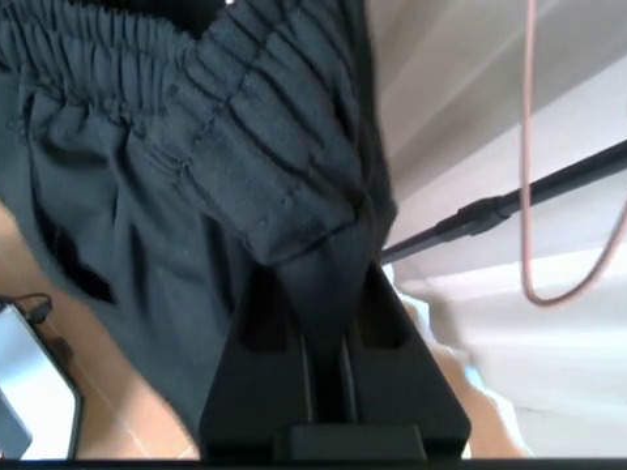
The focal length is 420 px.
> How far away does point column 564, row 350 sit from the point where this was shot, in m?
0.955
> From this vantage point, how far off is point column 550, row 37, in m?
0.607
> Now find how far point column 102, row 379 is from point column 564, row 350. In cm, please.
108.8
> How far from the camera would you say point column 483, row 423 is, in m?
1.334
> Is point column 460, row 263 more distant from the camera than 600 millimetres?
Yep
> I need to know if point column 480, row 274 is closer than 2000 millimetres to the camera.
Yep
